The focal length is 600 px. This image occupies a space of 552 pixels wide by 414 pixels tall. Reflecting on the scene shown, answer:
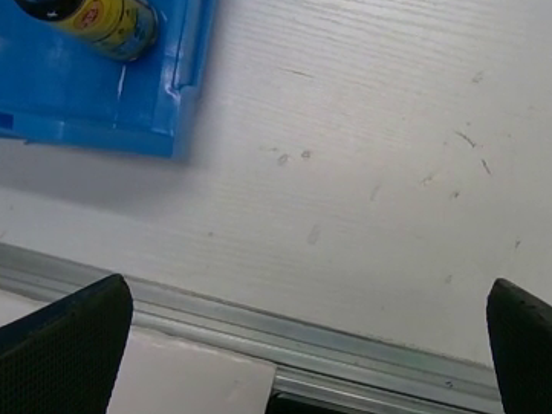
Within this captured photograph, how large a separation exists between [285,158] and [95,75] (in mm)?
132

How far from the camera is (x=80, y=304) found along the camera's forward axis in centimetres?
12.6

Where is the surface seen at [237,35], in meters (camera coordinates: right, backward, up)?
(-0.023, -0.386, 0.108)

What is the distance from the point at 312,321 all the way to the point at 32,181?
0.675ft

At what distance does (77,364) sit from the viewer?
122mm

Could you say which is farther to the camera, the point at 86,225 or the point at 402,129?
the point at 86,225

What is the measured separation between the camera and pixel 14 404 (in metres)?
0.100

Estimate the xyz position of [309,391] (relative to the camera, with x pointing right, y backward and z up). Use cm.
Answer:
(2.3, -39.6, -12.4)

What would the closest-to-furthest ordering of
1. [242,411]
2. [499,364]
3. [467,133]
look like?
[499,364] < [467,133] < [242,411]

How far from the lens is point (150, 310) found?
40.6 centimetres

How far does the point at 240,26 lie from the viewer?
385mm

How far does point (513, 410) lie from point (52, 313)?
0.096 meters

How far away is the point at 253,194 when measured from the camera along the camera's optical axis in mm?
392

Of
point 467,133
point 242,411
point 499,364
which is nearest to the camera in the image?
point 499,364

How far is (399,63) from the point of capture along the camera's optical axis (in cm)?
37.5

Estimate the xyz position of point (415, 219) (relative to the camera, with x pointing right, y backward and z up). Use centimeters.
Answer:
(9.0, -38.0, -0.8)

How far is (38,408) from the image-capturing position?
0.107 metres

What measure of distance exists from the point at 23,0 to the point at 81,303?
0.191 meters

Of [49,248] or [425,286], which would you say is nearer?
[425,286]

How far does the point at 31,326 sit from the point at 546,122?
342mm

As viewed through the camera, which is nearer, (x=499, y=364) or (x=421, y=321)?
(x=499, y=364)

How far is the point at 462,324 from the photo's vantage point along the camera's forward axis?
38.1 centimetres
